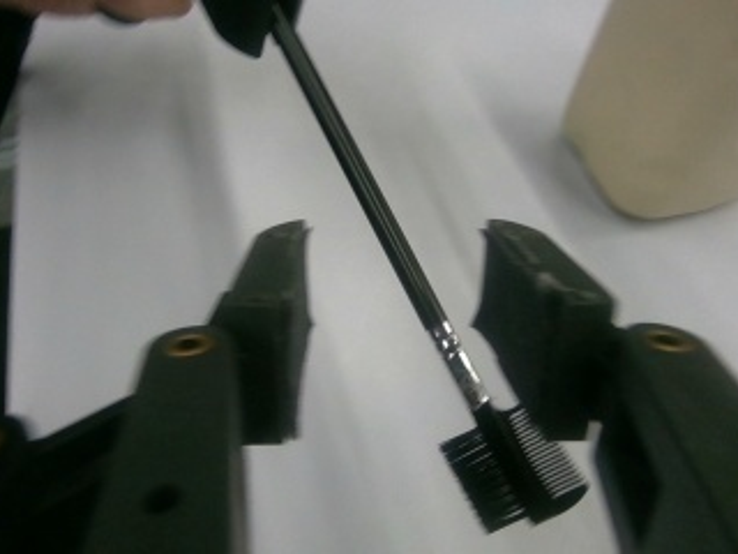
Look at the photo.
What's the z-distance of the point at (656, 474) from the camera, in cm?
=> 6.1 centimetres
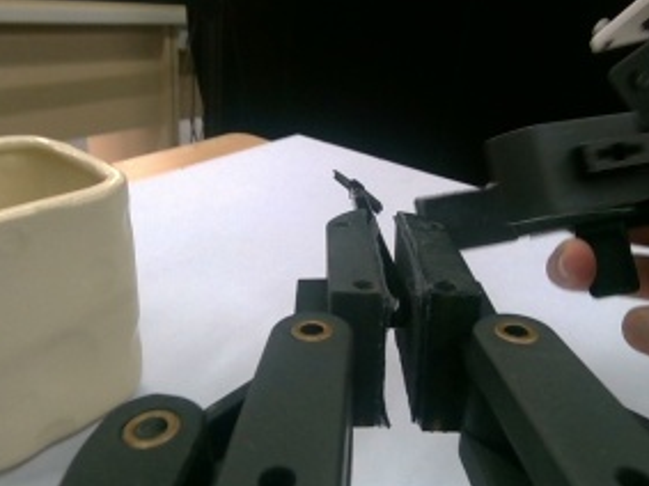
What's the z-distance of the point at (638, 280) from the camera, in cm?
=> 18.3 centimetres
